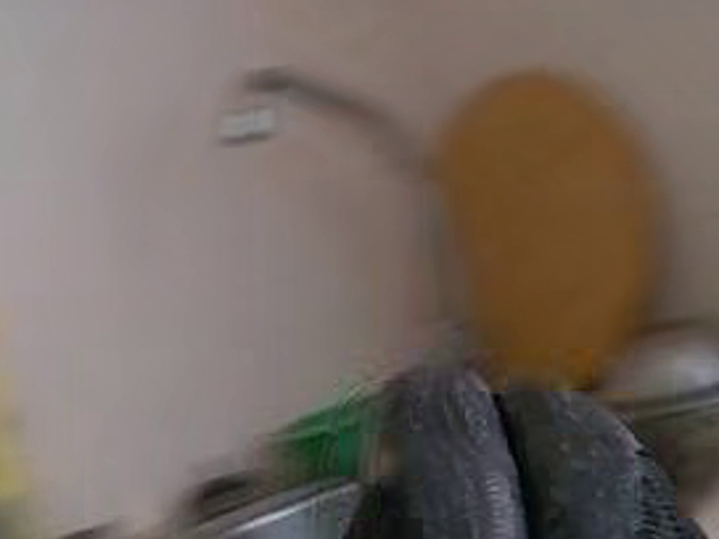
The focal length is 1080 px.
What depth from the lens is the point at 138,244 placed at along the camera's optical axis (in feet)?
2.905

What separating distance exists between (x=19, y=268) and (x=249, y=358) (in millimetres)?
198

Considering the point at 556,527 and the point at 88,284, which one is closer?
the point at 556,527

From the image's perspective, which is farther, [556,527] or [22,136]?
[22,136]

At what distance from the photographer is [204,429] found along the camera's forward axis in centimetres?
88.9

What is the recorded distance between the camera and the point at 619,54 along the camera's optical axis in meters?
0.841

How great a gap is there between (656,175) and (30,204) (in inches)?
19.16

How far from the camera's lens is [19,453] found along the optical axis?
2.687 feet

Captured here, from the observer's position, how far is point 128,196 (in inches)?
34.93

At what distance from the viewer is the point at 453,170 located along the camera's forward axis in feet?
3.182

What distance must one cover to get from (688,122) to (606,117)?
0.071 metres

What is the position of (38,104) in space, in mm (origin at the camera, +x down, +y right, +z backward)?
(-129, -251, -869)

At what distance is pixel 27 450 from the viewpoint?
82.2 centimetres

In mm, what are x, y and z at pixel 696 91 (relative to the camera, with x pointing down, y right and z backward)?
(-134, 252, -797)

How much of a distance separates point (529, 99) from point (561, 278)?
0.513ft

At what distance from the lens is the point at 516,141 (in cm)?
91.5

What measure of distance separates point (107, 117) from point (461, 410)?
2.775ft

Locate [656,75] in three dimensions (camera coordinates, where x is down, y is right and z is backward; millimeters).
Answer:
(-149, 228, -820)

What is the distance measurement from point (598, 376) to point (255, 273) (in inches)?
11.94

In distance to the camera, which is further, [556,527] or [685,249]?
[685,249]

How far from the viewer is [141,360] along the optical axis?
87.3 cm
